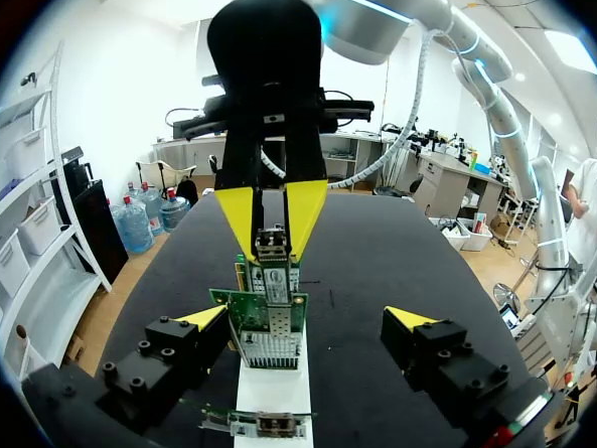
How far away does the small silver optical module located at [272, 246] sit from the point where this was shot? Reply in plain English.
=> Seen from the camera, the small silver optical module located at [272, 246] lies at a depth of 9.4 centimetres.
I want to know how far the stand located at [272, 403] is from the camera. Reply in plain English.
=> The stand located at [272, 403] lies at roughly 16.5 centimetres from the camera.
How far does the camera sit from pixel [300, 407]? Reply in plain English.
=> From the lens, pixel [300, 407] is about 16.3 centimetres away.
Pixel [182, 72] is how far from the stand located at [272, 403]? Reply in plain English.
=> The Euclidean distance from the stand located at [272, 403] to pixel [182, 72] measures 353.4 centimetres.
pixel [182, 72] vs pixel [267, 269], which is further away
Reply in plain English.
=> Of pixel [182, 72] and pixel [267, 269], the more distant from the viewpoint is pixel [182, 72].
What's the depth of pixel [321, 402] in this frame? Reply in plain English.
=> The estimated depth of pixel [321, 402] from the camera is 17.1 centimetres.
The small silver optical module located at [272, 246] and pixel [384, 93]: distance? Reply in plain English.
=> Taking depth into account, the small silver optical module located at [272, 246] and pixel [384, 93] are 309.5 centimetres apart.
